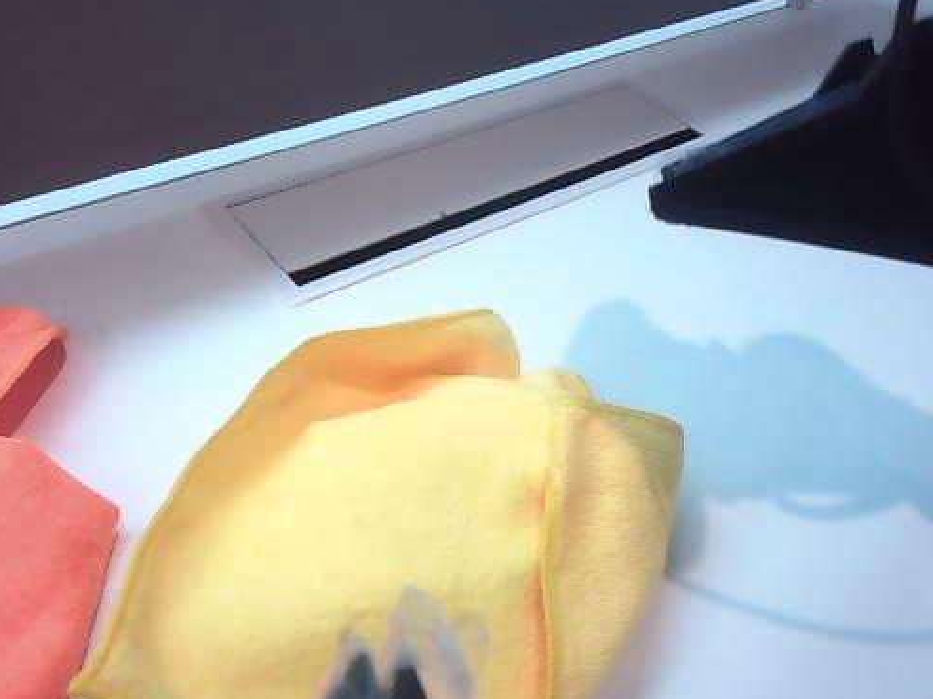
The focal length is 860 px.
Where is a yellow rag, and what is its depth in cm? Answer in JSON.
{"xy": [395, 459], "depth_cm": 34.5}
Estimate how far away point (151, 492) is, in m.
0.398
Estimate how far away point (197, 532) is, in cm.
32.4
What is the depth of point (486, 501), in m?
0.331
